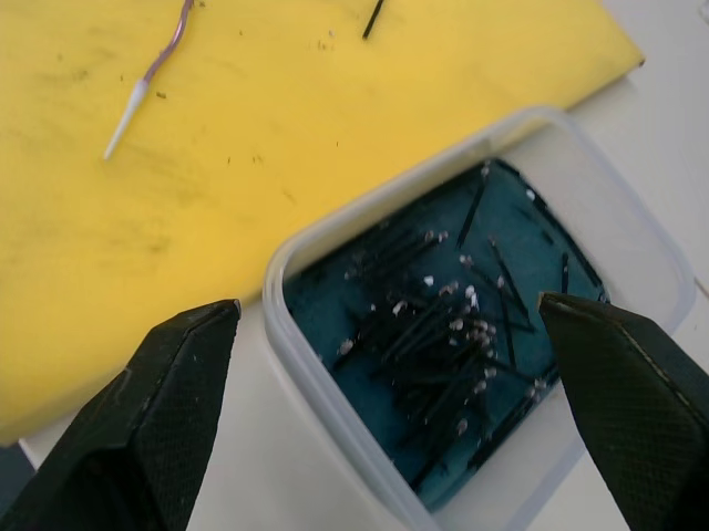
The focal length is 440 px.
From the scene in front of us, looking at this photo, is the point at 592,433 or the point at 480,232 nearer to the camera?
the point at 592,433

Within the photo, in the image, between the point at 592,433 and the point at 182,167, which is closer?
the point at 592,433

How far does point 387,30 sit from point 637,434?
277mm

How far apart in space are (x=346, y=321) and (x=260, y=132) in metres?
0.11

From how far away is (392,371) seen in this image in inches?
8.27

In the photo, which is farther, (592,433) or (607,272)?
(607,272)

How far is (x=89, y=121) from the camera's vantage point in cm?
19.4

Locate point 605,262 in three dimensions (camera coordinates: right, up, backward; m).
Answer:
(0.161, 0.001, -0.275)

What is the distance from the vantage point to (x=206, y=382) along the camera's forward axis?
0.08 m

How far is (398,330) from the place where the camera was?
0.21 meters

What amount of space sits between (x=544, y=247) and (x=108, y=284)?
238 millimetres

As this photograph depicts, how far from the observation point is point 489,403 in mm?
224

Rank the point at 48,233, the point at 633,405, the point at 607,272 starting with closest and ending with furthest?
the point at 633,405
the point at 48,233
the point at 607,272

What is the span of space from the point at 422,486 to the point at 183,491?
16.2 cm

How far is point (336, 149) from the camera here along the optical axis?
0.23 m

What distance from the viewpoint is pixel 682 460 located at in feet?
0.20

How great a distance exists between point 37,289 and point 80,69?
10.5 centimetres

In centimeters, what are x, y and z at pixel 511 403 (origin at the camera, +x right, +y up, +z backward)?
(8.4, -7.4, -22.9)

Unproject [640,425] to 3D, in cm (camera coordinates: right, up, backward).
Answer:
(4.6, -2.6, -6.8)

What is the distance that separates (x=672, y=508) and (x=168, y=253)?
18.3 centimetres

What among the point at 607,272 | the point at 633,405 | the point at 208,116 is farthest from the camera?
the point at 607,272

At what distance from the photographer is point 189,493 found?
7.3 centimetres

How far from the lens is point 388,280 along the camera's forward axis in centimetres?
22.3
